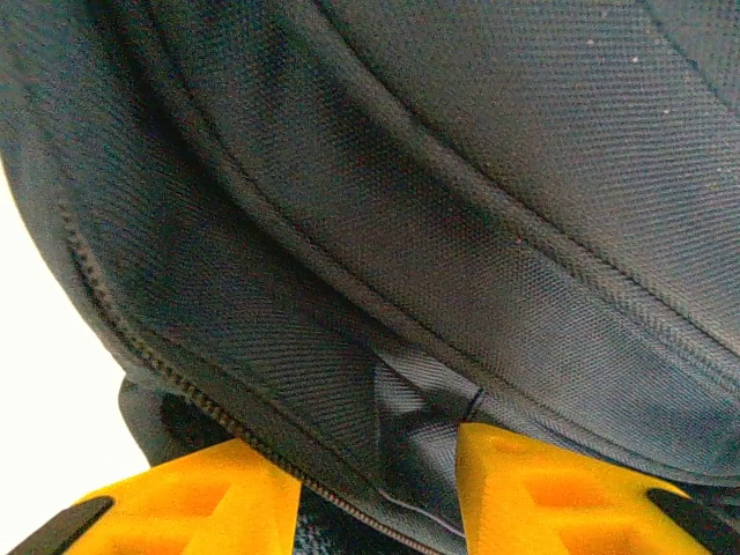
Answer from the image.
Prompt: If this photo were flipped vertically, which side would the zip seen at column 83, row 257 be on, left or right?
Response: left

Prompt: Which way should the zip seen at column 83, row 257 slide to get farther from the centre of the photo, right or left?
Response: left

